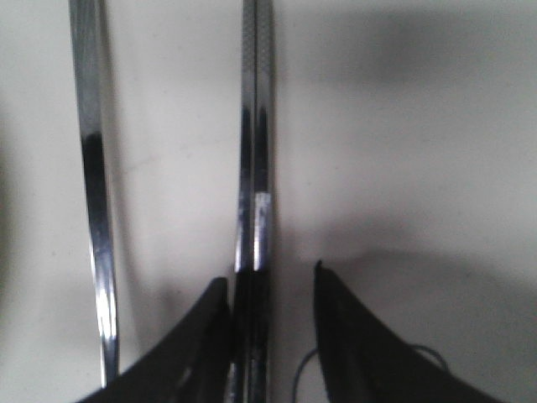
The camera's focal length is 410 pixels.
> Measure the gap from the fingertips to the slim shiny utensil near (248, 377).
Around 27 millimetres to the slim shiny utensil near (248, 377).
